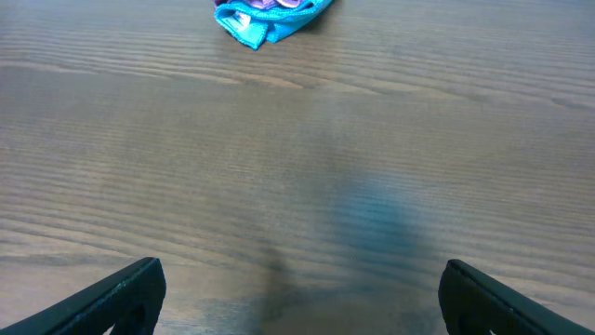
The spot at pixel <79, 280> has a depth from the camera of 0.194 metres.
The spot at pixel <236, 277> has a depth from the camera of 0.194 metres.
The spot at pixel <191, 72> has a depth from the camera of 0.313 metres.
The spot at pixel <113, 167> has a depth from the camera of 0.245 metres.
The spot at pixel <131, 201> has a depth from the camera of 0.227 metres.
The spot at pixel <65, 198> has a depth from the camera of 0.229 metres.
